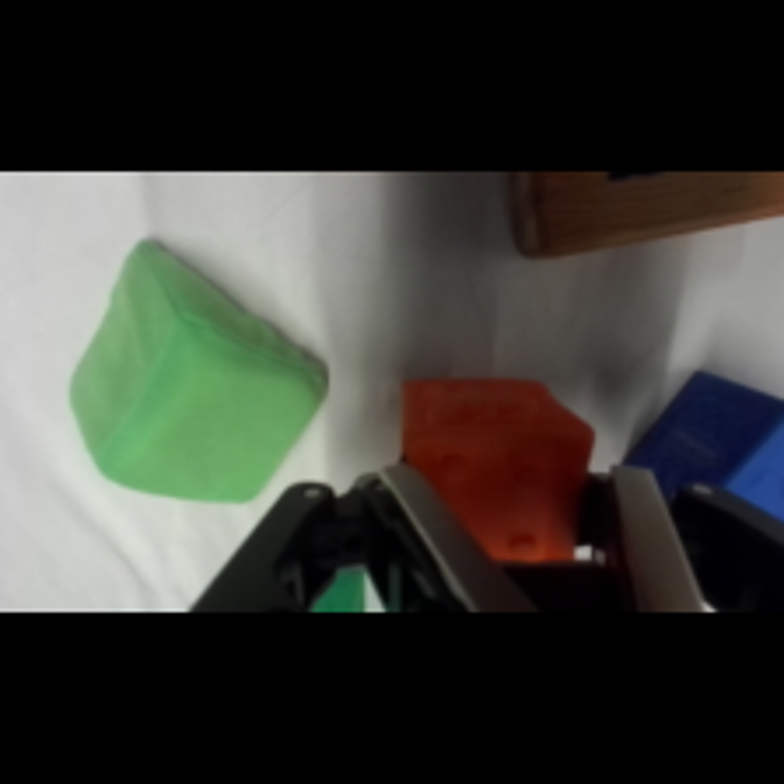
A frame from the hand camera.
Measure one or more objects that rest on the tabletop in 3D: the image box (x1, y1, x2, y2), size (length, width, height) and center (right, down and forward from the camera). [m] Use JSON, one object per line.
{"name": "light green block", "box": [70, 242, 326, 504], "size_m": [0.094, 0.079, 0.046], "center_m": [-0.083, -0.001, 0.176]}

